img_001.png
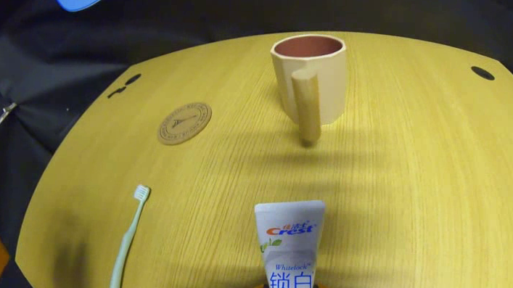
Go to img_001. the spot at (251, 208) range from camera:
21.8 cm
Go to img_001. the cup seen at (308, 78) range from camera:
18.2 cm
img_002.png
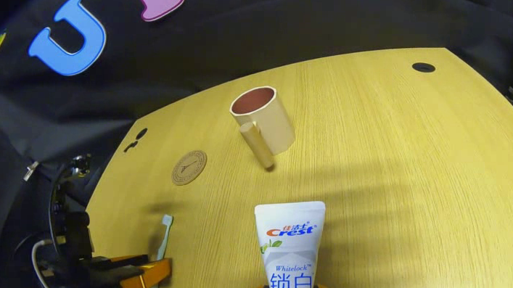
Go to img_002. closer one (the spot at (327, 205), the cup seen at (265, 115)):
the spot at (327, 205)
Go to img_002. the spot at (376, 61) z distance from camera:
50.1 cm
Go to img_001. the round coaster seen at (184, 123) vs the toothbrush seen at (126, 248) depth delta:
12.8 cm
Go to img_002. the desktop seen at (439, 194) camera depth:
22.0 cm
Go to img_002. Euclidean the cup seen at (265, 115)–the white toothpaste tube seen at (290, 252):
25.0 cm
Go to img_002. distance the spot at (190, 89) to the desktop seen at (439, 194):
72.2 cm
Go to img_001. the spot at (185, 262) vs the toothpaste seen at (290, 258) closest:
the toothpaste seen at (290, 258)
